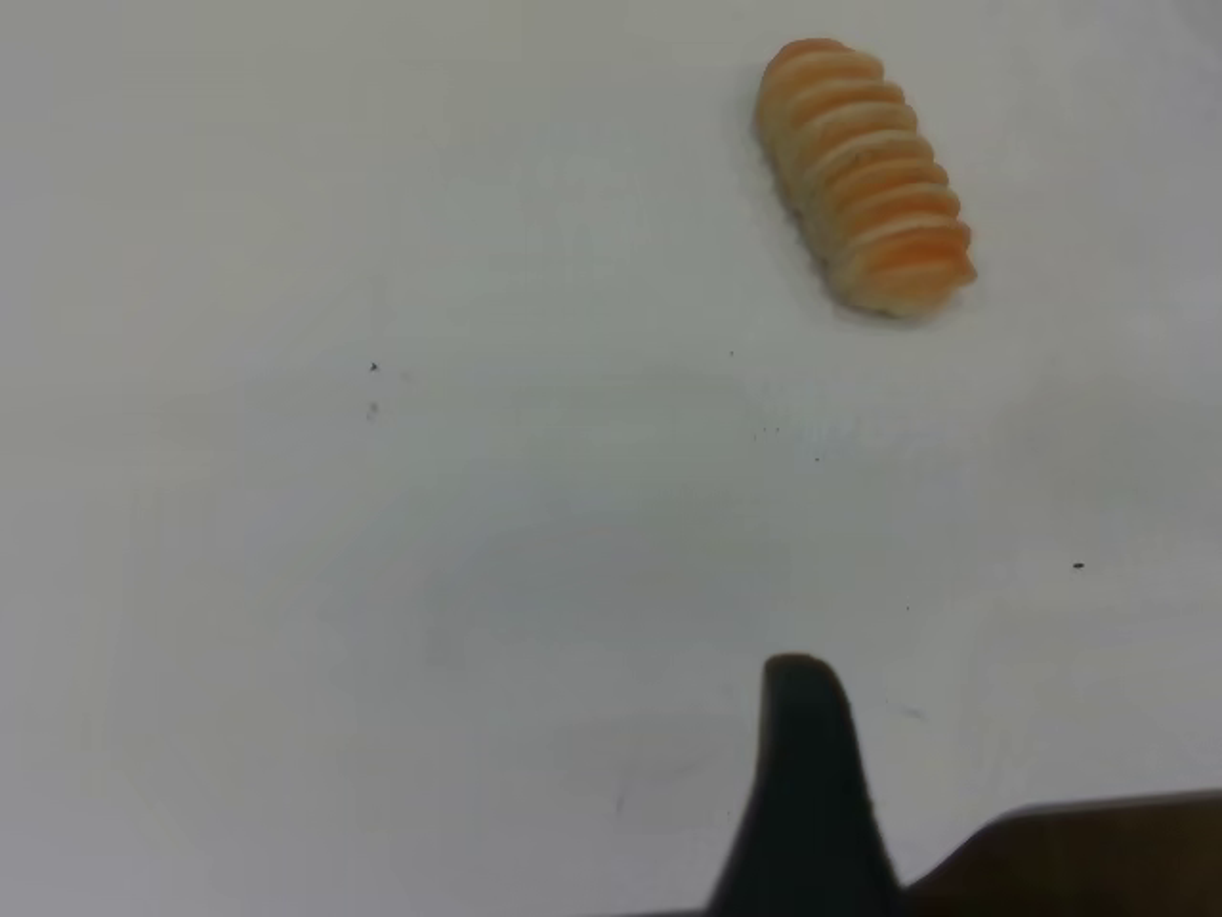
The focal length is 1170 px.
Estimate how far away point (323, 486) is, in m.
0.47
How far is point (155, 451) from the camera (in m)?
0.48
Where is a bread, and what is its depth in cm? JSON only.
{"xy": [860, 176], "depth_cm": 49.4}
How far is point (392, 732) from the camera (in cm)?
42.6
